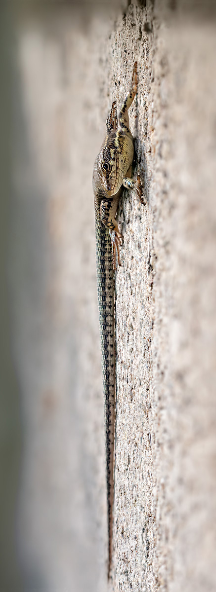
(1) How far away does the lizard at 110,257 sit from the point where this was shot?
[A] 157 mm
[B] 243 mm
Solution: [A]
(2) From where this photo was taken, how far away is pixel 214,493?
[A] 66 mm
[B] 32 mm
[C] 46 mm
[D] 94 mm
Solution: [D]
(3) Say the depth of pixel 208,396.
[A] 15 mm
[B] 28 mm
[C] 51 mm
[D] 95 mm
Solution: [D]
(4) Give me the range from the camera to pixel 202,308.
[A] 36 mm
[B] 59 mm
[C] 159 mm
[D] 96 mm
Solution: [D]
